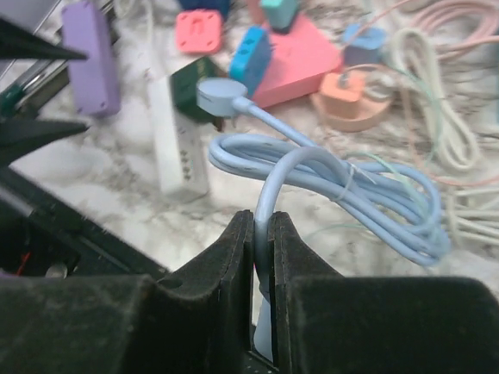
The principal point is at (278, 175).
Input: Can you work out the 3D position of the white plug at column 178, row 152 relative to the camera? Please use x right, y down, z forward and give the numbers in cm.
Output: (-11.4, -2.6, 38.8)
